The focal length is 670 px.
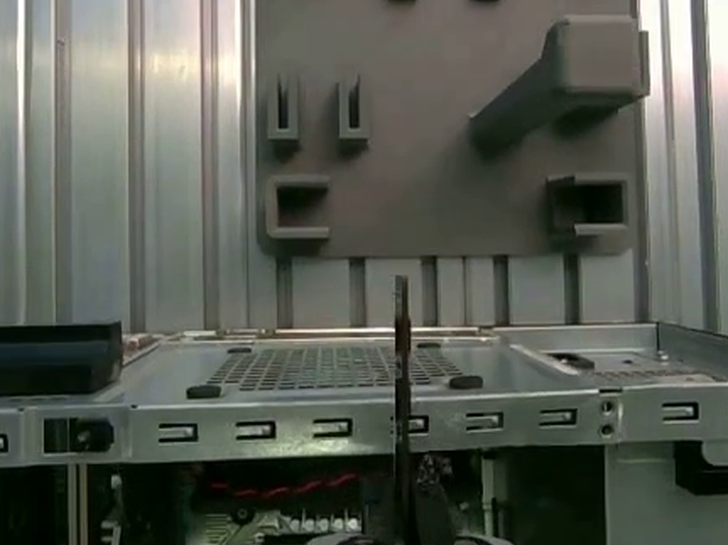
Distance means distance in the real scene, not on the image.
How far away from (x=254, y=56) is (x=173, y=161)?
72mm

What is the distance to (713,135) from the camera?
0.372m

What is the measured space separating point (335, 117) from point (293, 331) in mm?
116

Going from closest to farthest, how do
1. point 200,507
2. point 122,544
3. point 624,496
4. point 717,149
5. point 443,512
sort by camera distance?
point 443,512 < point 624,496 < point 122,544 < point 200,507 < point 717,149

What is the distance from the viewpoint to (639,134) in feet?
1.214

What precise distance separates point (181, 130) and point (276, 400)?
8.26 inches

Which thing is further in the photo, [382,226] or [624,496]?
[382,226]

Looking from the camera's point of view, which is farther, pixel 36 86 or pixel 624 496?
pixel 36 86

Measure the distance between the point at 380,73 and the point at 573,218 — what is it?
0.422ft

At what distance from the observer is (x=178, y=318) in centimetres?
35.8

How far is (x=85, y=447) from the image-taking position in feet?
0.628

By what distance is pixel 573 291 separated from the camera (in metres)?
0.373

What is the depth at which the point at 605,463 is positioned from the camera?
0.705ft

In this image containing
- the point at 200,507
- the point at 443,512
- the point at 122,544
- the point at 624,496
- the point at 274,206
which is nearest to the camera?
the point at 443,512

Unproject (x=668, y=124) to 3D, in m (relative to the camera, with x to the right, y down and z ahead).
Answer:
(0.171, -0.084, 0.371)

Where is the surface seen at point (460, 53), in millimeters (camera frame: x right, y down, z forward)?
(52, -120, 358)

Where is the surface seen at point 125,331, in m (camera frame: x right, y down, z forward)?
(-0.127, 0.031, 0.357)

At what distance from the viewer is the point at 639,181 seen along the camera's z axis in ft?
1.217

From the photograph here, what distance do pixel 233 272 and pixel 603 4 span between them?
0.252 meters

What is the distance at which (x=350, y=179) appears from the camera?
0.358 metres

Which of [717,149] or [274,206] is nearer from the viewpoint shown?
[274,206]

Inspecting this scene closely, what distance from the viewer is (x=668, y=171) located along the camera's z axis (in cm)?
37.2

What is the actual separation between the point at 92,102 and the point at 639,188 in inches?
11.96
